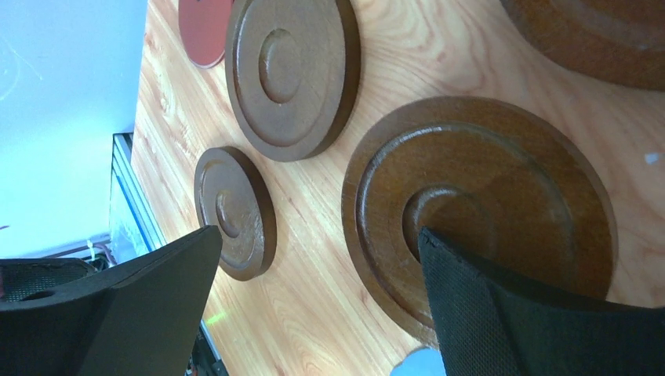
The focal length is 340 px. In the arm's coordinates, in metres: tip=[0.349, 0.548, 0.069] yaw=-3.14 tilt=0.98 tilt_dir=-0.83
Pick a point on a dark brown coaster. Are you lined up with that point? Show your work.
Dark brown coaster: at (231, 196)
Where the gripper would land if lowered straight down: (359, 217)
Offset right in the picture ≈ -0.129 m
Offset up in the picture ≈ -0.011 m (measured parallel to the ground, though from here the point appears above the landing spot)
Picture right, in the arm's axes = (cos(yaw), sin(yaw)) = (cos(-3.14), sin(-3.14)) = (-1.000, -0.002)
Picture up, in the arm's axes = (-sin(yaw), cos(yaw)) = (0.002, -1.000)
Move = offset right × picture right + offset up × picture up = -0.129 × (-1.000, -0.002) + (-0.011) × (0.002, -1.000) = (0.129, 0.011) m
New position = tip + move = (0.349, 0.548) + (0.129, 0.011) = (0.478, 0.559) m
Distance to move = √(0.129² + 0.011²) = 0.129 m
Lined up (within 0.02 m)? 0.129 ≥ 0.02, so no
